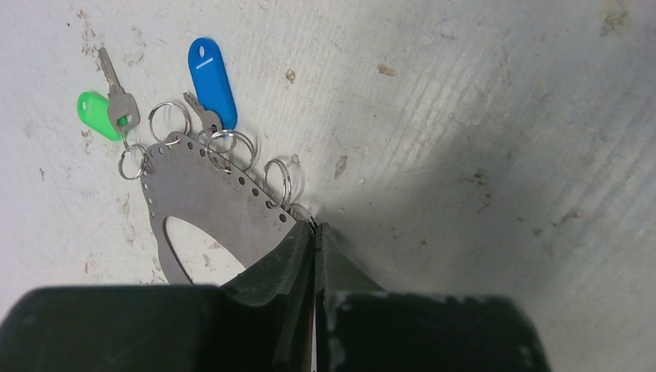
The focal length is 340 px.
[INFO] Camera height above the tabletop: 125 millimeters
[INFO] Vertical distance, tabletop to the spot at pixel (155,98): 0 millimeters
